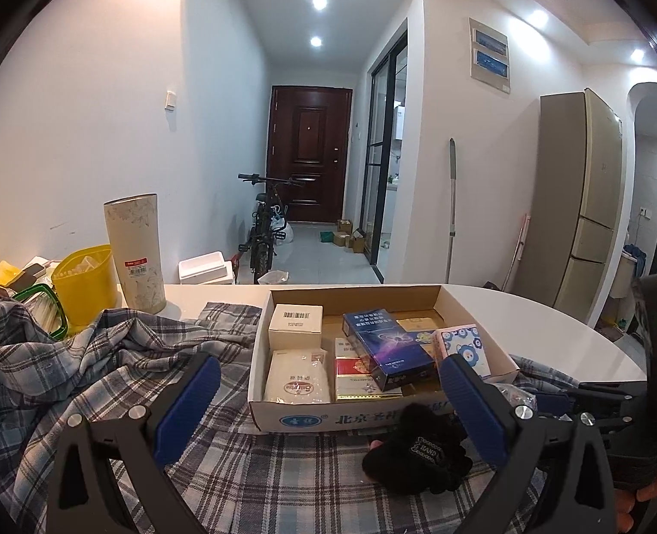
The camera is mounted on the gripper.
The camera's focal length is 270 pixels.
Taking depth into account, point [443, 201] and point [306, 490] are 1525 mm apart.
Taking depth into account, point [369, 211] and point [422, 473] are 2814 mm apart.
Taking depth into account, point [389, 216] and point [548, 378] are 2468 mm apart.
